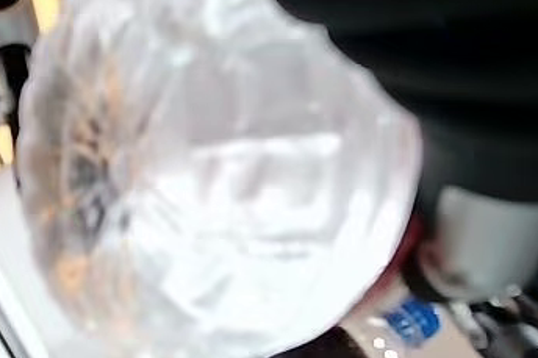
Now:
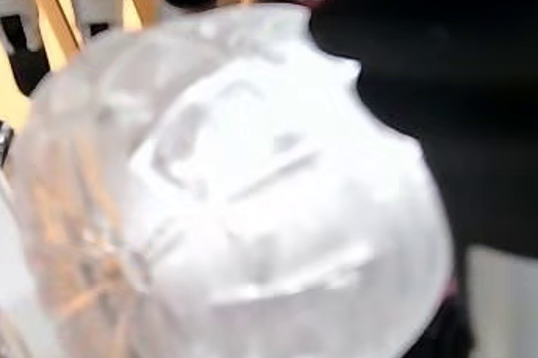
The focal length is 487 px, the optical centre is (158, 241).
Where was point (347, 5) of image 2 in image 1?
on the gripper
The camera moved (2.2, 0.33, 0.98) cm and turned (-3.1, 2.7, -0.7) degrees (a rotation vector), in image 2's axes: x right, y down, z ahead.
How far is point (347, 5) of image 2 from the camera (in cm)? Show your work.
Match in image 1: it moves with the camera, so can't triangulate
Depth by eye ≈ 6.0 cm
